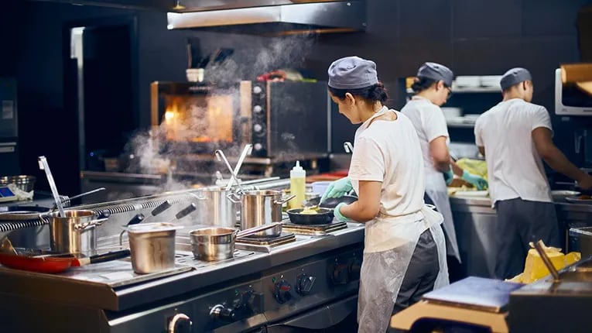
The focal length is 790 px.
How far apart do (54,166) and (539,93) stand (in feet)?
17.8

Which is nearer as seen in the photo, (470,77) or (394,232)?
(394,232)

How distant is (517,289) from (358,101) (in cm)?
145

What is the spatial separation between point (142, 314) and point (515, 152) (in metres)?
3.22

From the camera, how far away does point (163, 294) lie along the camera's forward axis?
2.90 meters

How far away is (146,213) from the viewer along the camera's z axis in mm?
3908

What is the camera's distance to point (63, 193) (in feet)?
28.6

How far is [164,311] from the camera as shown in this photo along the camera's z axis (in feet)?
9.60

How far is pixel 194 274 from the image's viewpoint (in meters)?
3.02

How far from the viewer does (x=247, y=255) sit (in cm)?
338

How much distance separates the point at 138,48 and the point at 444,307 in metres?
6.45

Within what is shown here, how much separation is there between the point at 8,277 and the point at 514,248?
3474 millimetres

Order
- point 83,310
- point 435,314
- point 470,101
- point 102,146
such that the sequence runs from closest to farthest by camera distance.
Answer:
point 435,314 < point 83,310 < point 470,101 < point 102,146

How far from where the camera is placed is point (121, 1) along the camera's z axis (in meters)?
3.65

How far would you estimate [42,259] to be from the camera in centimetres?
298

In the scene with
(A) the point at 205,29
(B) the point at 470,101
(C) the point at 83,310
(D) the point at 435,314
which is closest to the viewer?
(D) the point at 435,314

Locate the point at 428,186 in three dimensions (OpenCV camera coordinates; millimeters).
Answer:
(897, 134, 5355)

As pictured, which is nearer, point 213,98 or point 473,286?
point 473,286

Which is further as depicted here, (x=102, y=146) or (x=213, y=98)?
(x=102, y=146)

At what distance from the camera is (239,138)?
235 inches

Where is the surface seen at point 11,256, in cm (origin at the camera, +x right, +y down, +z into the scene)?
(-110, 35, 307)

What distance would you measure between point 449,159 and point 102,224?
2.66 meters

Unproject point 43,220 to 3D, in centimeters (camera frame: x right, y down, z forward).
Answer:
(-110, 23, 344)
